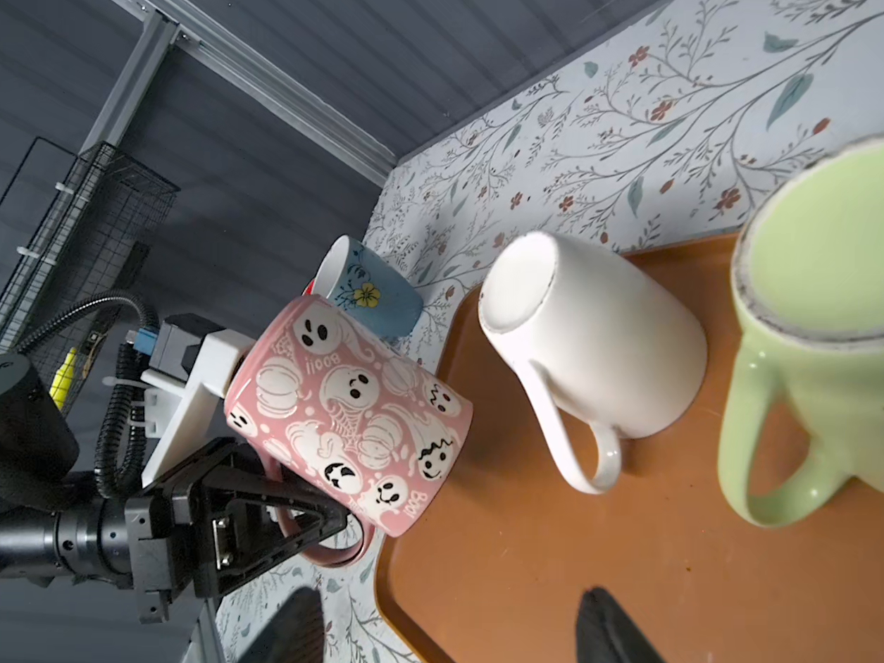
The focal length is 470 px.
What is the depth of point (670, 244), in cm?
27.9
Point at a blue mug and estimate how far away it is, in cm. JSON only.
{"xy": [359, 283], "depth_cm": 46.9}
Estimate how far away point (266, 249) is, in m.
0.777
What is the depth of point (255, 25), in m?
0.668
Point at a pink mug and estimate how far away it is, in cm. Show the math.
Location: (336, 409)
Opposite edges: (236, 373), (426, 506)
Span in pixels = sqrt((426 - 236)^2 + (506 - 373)^2) = 232 px
True span: about 11.7 cm
Distance from the camera = focal length * true span / span in pixels = 470 * 11.7 / 232 = 23.7 cm
